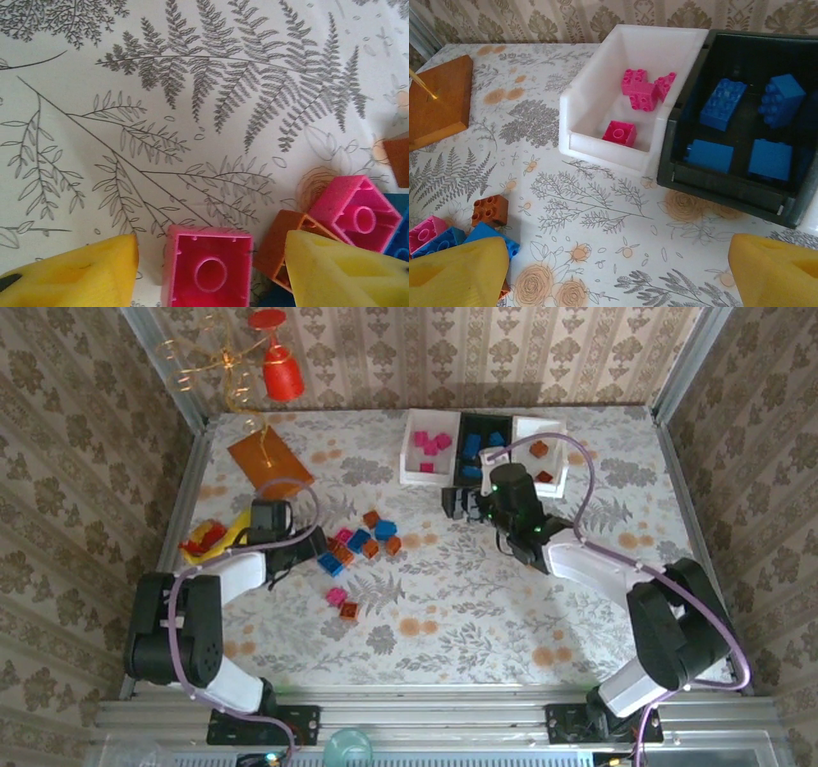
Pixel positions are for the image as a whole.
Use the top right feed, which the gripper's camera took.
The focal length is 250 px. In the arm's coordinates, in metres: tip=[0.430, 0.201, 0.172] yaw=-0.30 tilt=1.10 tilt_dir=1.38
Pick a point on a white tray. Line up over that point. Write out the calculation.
White tray: at (594, 105)
Spot straight below the gripper: (656, 301)
Error right in the picture: about -0.050 m
Error up in the picture: about 0.214 m
Picture right, in the arm's axes = (cos(yaw), sin(yaw)) = (cos(-0.30), sin(-0.30)) = (0.955, -0.296)
Picture up, in the arm's axes = (-sin(yaw), cos(yaw)) = (0.296, 0.955)
Move = error right * picture right + error up * picture up = -0.050 * (0.955, -0.296) + 0.214 * (0.296, 0.955) = (0.016, 0.219) m
Target = tip + move = (0.430, 0.201) + (0.016, 0.219) = (0.446, 0.420) m
Length of the move = sqrt(0.016^2 + 0.219^2) = 0.220 m
Lined up before the move (within 0.02 m)? 0.220 >= 0.02, so no
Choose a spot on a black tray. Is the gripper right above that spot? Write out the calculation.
Black tray: at (716, 182)
Spot straight below the gripper: (656, 301)
Error right in the picture: about 0.065 m
Error up in the picture: about 0.083 m
Picture right, in the arm's axes = (cos(yaw), sin(yaw)) = (cos(-0.30), sin(-0.30)) = (0.955, -0.296)
Picture up, in the arm's axes = (-sin(yaw), cos(yaw)) = (0.296, 0.955)
Move = error right * picture right + error up * picture up = 0.065 * (0.955, -0.296) + 0.083 * (0.296, 0.955) = (0.087, 0.060) m
Target = tip + move = (0.430, 0.201) + (0.087, 0.060) = (0.517, 0.261) m
Length of the move = sqrt(0.087^2 + 0.060^2) = 0.106 m
Lined up (within 0.02 m)? 0.106 >= 0.02, so no
